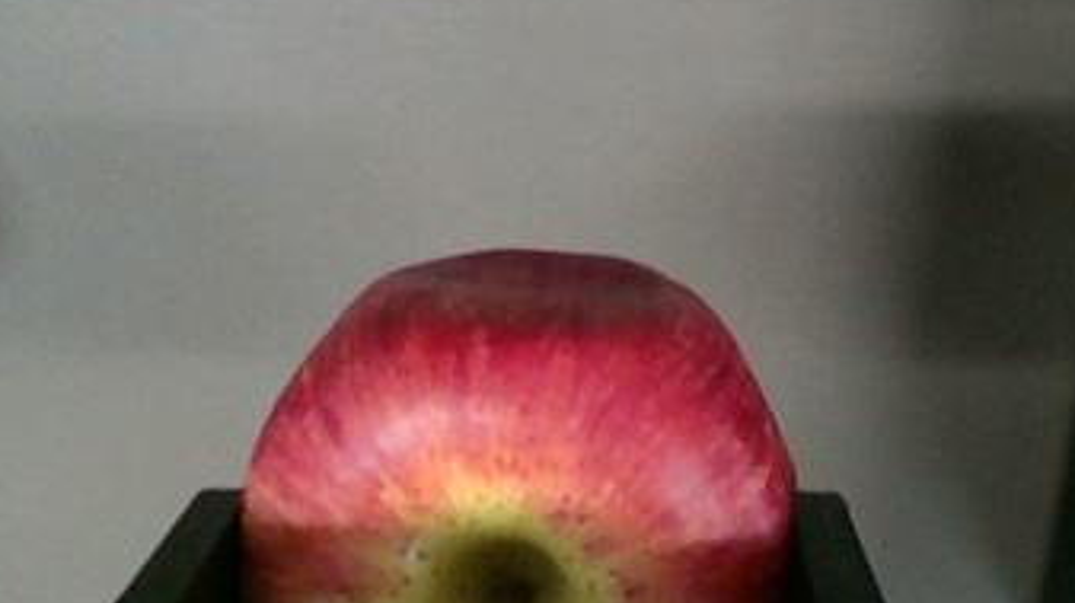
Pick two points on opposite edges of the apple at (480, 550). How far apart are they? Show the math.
Physical size: about 6.2 cm
Edge pixels: (247, 550), (786, 550)
Apparent size = 786 - 247 = 539 px
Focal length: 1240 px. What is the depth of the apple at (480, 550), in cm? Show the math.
Distance from the camera = focal length * physical size / apparent size = 1240 * 6.2 / 539 = 14.3 cm
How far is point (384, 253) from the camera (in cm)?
35.0
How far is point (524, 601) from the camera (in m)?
0.136
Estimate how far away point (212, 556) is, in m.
0.139
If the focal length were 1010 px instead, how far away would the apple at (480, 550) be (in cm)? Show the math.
Distance from the camera = focal length * physical size / apparent size = 1010 * 6.2 / 539 = 11.6 cm
